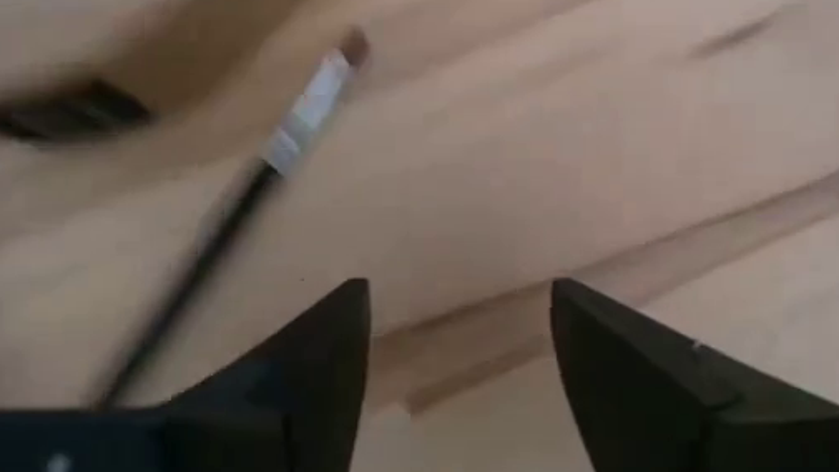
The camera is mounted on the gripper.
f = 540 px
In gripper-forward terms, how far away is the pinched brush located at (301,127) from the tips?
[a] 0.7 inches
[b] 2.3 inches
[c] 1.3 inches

c

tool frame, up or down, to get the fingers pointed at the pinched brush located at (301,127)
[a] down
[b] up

b

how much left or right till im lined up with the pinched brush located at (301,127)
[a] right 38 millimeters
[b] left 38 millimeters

b

